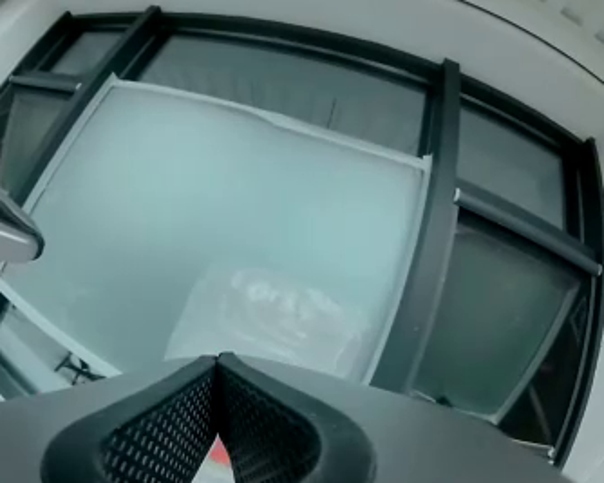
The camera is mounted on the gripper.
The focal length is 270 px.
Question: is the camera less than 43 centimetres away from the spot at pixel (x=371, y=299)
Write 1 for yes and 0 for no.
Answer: 0

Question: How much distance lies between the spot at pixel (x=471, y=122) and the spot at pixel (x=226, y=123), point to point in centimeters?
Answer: 118.8

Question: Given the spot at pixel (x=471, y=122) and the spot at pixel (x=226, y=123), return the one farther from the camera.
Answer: spot at pixel (x=471, y=122)

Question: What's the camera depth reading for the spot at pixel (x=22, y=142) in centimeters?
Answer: 106.1

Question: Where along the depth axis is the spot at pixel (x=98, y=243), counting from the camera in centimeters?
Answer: 87.9

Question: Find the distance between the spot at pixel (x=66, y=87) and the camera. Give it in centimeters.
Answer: 94.0

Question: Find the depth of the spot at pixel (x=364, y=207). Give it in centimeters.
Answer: 102.2

